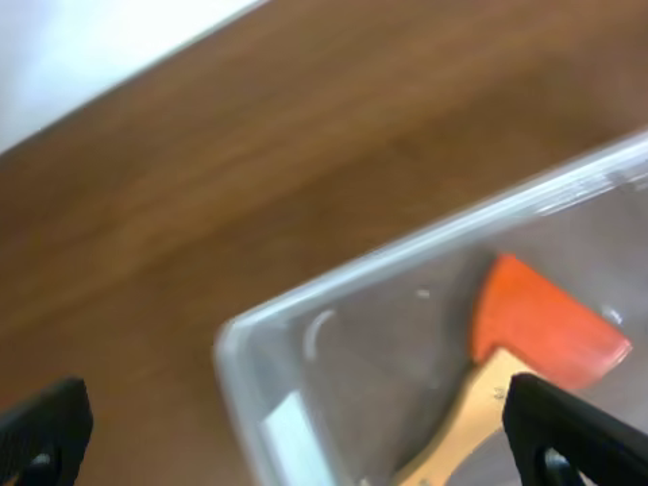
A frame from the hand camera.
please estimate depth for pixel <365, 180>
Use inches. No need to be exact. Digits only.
13
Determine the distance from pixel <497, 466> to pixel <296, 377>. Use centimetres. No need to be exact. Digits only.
15
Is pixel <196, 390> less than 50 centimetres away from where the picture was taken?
Yes
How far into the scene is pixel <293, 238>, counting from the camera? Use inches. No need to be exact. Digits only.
13
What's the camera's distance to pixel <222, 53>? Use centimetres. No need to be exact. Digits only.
35
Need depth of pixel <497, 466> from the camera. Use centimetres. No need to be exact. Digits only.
30
